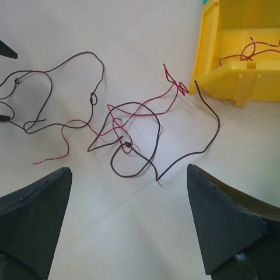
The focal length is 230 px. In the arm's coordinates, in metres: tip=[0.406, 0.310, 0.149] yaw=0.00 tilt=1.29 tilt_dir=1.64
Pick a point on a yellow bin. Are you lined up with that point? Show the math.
Yellow bin: pixel (252, 70)
Going straight down, the gripper lands at: (158, 199)
Error right in the image ≈ 0.098 m
Error up in the image ≈ 0.088 m
Image right, in the arm's axes = (cos(yaw), sin(yaw)) = (cos(0.00), sin(0.00)) = (1.000, 0.000)
Image up, in the arm's axes = (-sin(yaw), cos(yaw)) = (0.000, 1.000)
Move = error right × image right + error up × image up = 0.098 × (1.000, 0.000) + 0.088 × (0.000, 1.000) = (0.098, 0.088) m
Target = tip + move = (0.406, 0.310) + (0.098, 0.088) = (0.504, 0.398) m
Distance to move = √(0.098² + 0.088²) = 0.132 m
Lined up (within 0.02 m)? 0.132 ≥ 0.02, so no
